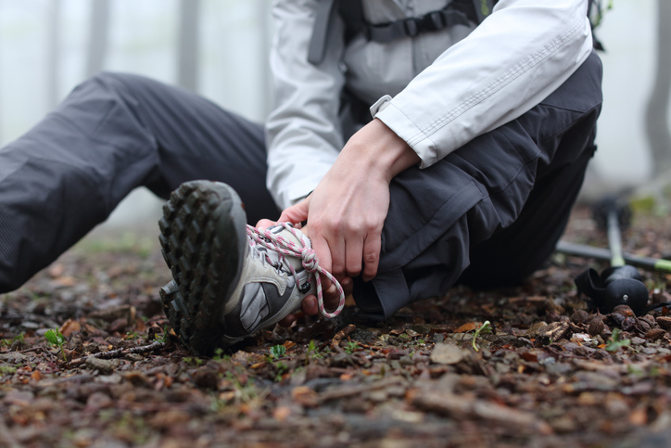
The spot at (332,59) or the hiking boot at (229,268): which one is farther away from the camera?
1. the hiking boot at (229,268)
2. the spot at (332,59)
2. the spot at (332,59)
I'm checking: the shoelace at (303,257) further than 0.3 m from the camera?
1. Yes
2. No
1. Yes
